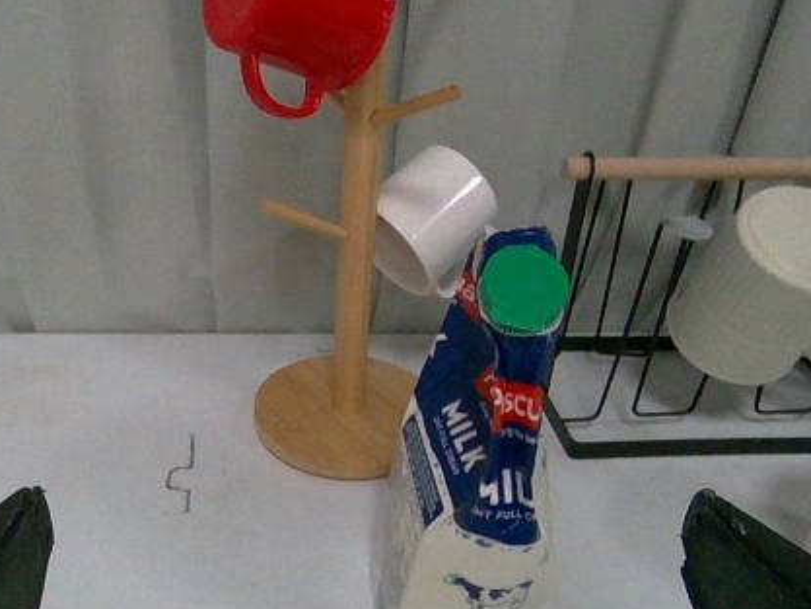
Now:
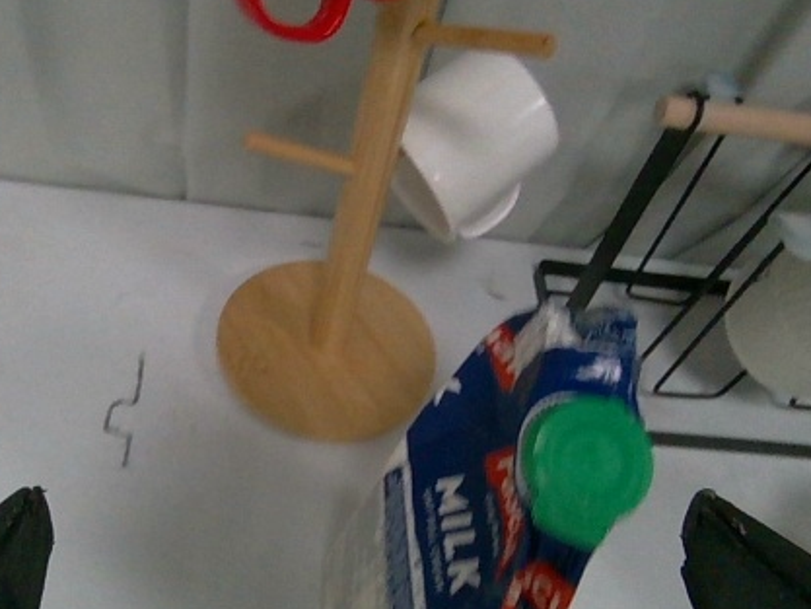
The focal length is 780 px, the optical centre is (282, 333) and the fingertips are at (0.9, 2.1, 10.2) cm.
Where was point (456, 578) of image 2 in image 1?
[467, 462]
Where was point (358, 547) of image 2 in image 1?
[393, 500]
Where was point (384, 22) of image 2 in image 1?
[349, 114]
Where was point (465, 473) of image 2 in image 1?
[462, 396]
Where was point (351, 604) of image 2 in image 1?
[393, 543]
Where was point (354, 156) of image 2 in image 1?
[344, 223]
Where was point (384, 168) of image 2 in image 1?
[367, 227]
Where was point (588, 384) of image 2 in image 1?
[513, 240]
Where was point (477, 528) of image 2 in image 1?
[477, 426]
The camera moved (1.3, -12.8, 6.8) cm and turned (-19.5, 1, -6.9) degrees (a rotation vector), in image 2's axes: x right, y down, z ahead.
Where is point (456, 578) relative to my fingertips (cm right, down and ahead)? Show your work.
In image 1: (467, 462)
Lens distortion: small
With the camera's turn undone = (467, 462) rotated by (19.5, -1, 6.9) degrees = (451, 215)
Parallax in y = 215 − 578 = -363 px
Pixels from centre = 215 − 333 = -118 px
Depth = (focal length × move down − pixels from centre × move ahead) / parallax = (780 × (-12.8) − (-118) × 6.8) / (-363) = (-9984 − (-802.4)) / (-363) = -9181.6 / (-363) = 25.3 cm
Right of the camera = (x − centre x) × depth / focal length = (456 − 282) × 25.3 / 780 = 5.6 cm
Down from the camera = (y − centre y) × depth / focal length = (578 − 333) × 25.3 / 780 = 7.9 cm
Offset = (right, down, depth) − fingertips = (5.6, 7.9, 25.3) − (0.9, 2.1, 10.2) = (4.7, 5.8, 15.1) cm
Would the fingertips close on that exact spot? no
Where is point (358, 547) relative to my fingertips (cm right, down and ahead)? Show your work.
In image 1: (393, 500)
Lens distortion: small
With the camera's turn undone = (393, 500) rotated by (19.5, -1, 6.9) degrees = (373, 243)
Parallax in y = 243 − 547 = -304 px
Pixels from centre = 243 − 333 = -90 px
Depth = (focal length × move down − pixels from centre × move ahead) / parallax = (780 × (-12.8) − (-90) × 6.8) / (-304) = (-9984 − (-612)) / (-304) = -9372 / (-304) = 30.8 cm
Right of the camera = (x − centre x) × depth / focal length = (358 − 282) × 30.8 / 780 = 3.0 cm
Down from the camera = (y − centre y) × depth / focal length = (547 − 333) × 30.8 / 780 = 8.5 cm
Offset = (right, down, depth) − fingertips = (3.0, 8.5, 30.8) − (0.9, 2.1, 10.2) = (2.1, 6.4, 20.6) cm
Would the fingertips close on that exact spot? no
